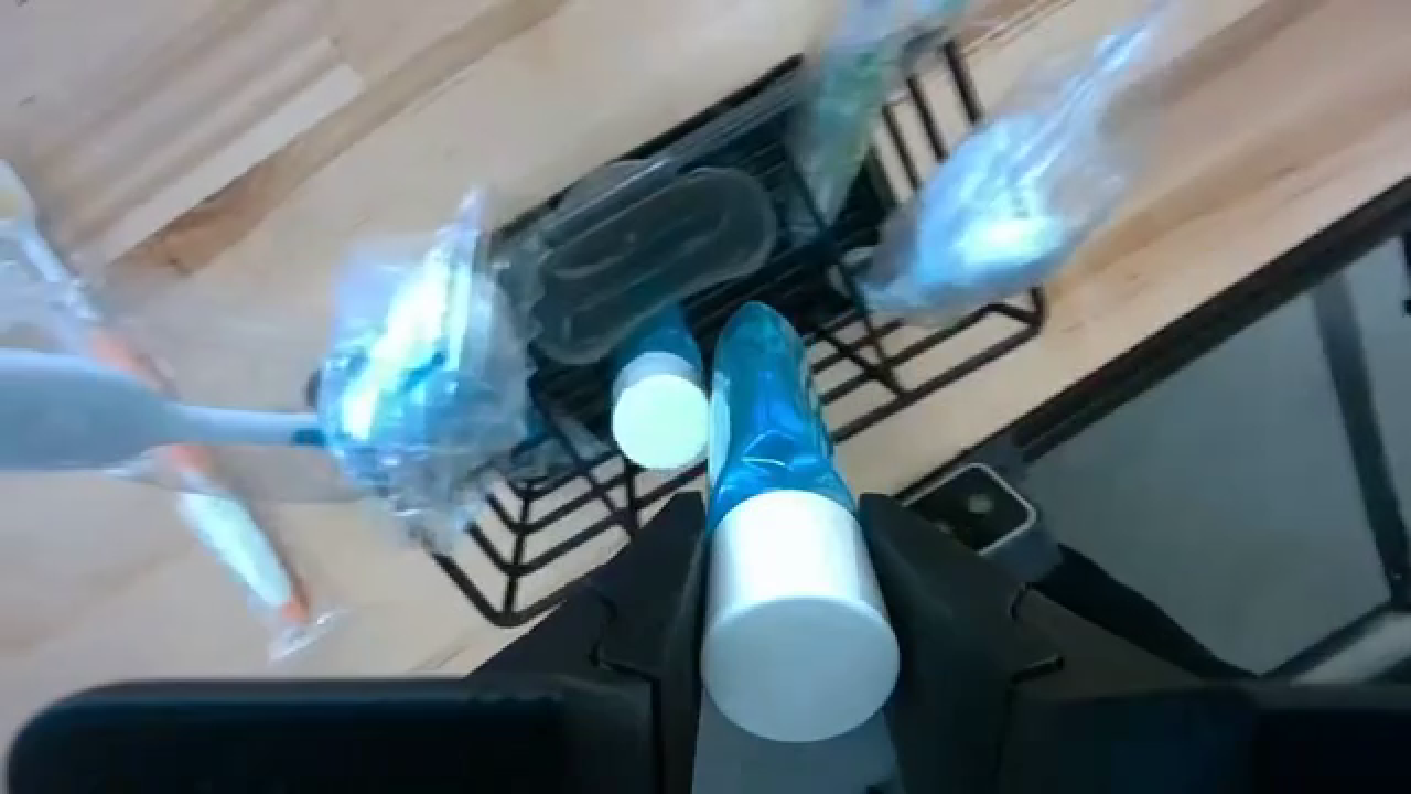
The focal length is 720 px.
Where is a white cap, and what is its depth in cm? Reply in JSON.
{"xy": [801, 660], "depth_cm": 7.9}
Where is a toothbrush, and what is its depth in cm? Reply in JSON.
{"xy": [223, 521], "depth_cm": 25.2}
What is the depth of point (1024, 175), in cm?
7.3
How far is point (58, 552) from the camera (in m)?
0.25
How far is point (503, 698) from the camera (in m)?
0.04
